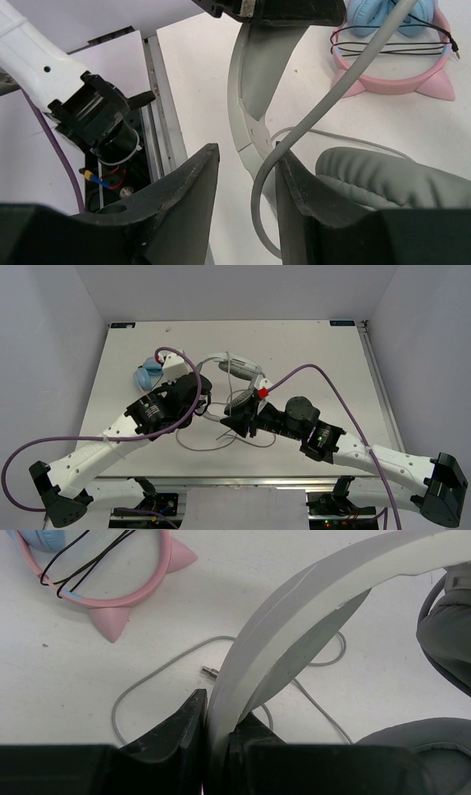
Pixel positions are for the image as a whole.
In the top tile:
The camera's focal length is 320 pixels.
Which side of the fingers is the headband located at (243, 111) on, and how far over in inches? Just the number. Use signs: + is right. -0.1
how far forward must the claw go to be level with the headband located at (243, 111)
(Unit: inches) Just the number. 1.2
